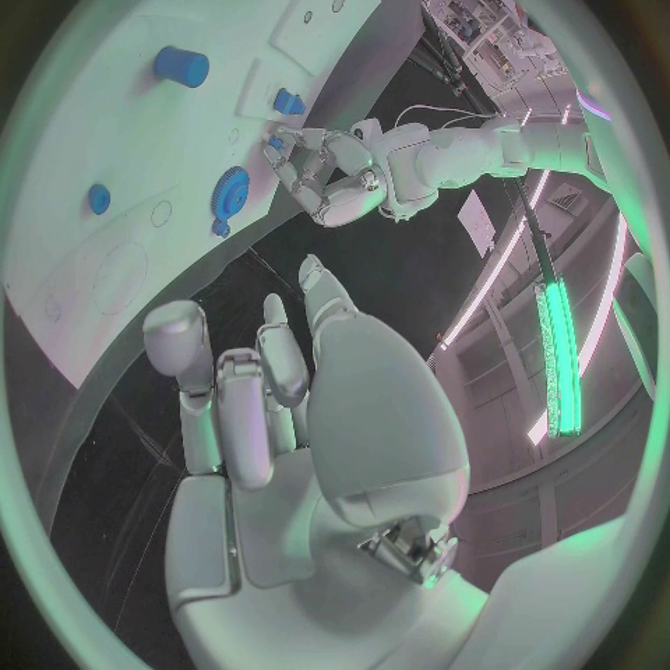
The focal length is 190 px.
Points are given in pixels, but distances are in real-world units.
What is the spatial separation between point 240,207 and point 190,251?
0.083 metres

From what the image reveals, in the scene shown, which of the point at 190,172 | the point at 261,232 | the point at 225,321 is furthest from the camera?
the point at 225,321

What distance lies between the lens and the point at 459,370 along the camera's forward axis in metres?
2.795

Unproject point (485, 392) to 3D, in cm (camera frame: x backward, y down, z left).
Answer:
(-225.7, 72.3, -241.4)

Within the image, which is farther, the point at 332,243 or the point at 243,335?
the point at 332,243

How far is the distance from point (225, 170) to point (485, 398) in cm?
340.1

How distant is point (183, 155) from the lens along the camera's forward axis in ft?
0.352

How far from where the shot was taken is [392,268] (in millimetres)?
1012

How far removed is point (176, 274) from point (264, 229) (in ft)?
0.865

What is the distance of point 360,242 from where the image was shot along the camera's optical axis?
3.178 feet

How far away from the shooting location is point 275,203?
375 mm

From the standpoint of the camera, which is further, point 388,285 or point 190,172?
point 388,285

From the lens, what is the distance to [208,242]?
22.9 cm

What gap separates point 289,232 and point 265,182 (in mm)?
717

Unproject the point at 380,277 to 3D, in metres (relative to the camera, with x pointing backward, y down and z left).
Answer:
(-1.031, -0.262, -0.297)

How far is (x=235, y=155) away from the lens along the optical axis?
0.169m

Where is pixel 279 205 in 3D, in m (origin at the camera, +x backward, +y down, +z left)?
(-0.405, -0.247, 0.116)

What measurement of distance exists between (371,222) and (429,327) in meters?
0.618

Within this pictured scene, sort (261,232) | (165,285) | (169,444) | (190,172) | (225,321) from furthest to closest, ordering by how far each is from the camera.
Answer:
(225,321) → (169,444) → (261,232) → (165,285) → (190,172)

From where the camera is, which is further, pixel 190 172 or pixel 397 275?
pixel 397 275

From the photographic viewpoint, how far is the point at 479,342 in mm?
2473

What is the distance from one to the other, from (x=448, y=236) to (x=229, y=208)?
115.8 centimetres

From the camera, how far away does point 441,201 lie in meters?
0.872
